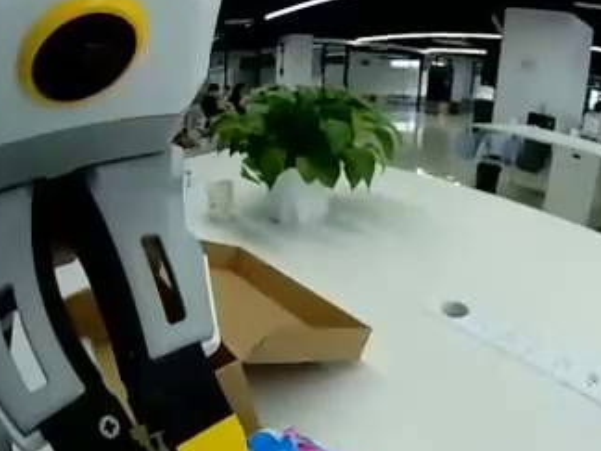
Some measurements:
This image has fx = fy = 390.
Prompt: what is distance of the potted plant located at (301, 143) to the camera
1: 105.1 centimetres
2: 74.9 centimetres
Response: 2

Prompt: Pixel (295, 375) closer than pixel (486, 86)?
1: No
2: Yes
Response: 2

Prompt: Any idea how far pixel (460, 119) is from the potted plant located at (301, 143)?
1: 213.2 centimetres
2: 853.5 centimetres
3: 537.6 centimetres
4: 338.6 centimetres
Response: 3

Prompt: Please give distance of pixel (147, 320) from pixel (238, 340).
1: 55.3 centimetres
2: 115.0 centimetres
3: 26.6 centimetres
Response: 3

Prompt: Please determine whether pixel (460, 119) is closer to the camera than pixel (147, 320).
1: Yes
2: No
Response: 2

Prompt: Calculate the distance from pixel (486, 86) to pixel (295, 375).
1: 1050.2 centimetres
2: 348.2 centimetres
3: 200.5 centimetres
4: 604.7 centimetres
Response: 4

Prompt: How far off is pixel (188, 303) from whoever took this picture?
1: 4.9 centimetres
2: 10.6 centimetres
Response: 2

